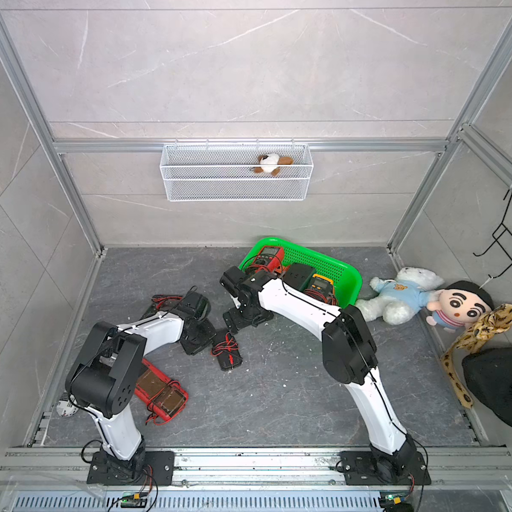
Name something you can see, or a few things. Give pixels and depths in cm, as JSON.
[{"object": "small brown white plush", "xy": [268, 163], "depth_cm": 89.0}]
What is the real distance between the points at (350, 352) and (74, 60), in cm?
93.3
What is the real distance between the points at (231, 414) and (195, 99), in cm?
85.7
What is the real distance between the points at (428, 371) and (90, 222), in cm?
122.7
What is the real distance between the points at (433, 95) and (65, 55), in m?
0.963
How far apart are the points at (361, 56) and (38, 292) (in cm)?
106.5
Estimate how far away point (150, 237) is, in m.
1.232
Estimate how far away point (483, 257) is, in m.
0.829
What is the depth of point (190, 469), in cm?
76.1
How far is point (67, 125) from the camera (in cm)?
90.1
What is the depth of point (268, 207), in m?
1.130
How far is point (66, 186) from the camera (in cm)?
101.6
